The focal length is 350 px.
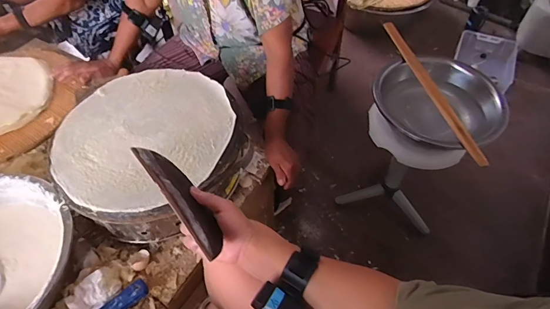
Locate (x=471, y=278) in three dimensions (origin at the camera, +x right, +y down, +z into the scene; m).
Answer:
(0.626, 0.394, 1.128)

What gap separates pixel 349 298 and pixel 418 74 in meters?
0.645

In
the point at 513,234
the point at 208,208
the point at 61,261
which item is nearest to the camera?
the point at 208,208

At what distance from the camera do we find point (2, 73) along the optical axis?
101.1 centimetres

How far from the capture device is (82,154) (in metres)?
0.674

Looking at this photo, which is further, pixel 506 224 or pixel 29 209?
pixel 506 224

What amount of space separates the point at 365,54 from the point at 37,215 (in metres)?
1.396

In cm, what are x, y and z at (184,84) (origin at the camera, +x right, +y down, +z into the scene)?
(-20.1, -15.4, 78.5)

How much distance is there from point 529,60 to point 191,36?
142.9cm

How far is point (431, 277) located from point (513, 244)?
289 mm

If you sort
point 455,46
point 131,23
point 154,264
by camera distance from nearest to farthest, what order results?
point 154,264 < point 131,23 < point 455,46

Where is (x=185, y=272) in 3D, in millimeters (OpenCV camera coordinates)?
(-172, 229, 684)

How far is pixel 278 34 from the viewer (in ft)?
2.534

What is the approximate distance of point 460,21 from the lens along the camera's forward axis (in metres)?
1.603

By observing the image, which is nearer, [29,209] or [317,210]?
[29,209]

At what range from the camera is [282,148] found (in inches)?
32.01

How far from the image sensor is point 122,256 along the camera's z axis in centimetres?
70.3

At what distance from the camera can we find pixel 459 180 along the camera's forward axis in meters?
1.235

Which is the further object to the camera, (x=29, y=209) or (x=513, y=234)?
(x=513, y=234)

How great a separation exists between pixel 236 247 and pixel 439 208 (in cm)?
94.1

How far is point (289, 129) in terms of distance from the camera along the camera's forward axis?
901mm

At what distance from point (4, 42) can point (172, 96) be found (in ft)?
3.222

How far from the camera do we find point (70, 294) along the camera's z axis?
0.639m
